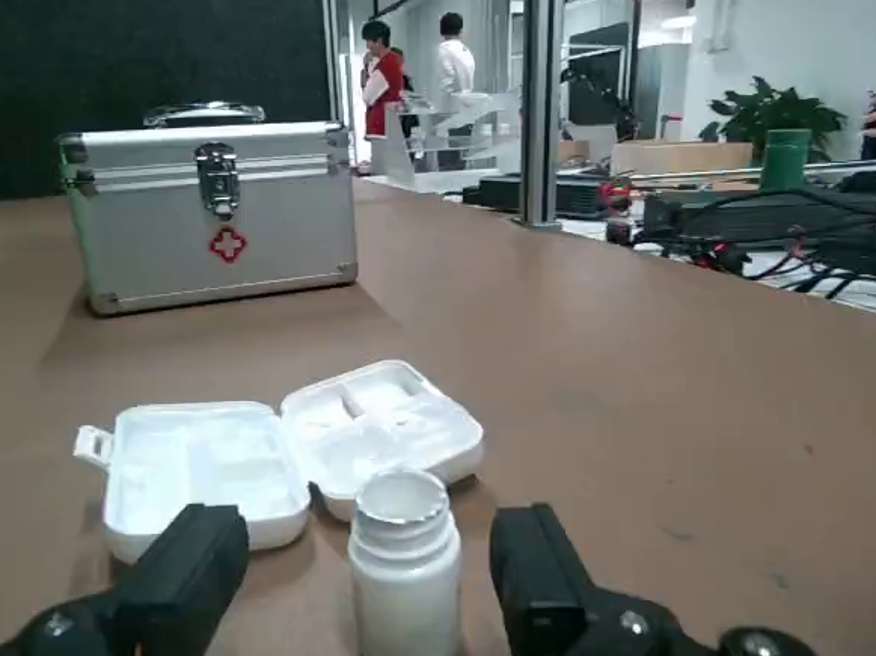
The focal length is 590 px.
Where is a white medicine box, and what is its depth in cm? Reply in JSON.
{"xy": [281, 451], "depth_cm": 27.0}
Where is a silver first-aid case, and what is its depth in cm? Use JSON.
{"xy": [207, 208], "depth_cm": 51.9}
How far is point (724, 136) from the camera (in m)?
3.406
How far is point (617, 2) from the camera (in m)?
4.983
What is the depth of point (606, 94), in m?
1.681
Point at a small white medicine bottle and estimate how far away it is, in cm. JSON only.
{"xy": [404, 572], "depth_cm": 15.7}
